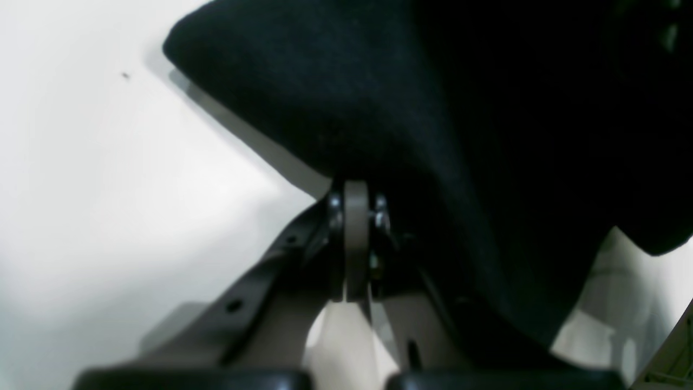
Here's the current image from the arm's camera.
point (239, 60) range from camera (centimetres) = 10
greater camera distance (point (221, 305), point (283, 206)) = point (283, 206)
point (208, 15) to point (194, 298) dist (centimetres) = 9
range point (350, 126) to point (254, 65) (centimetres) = 4
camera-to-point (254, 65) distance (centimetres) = 10
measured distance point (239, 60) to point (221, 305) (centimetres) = 8
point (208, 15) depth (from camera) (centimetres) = 9
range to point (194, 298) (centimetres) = 10
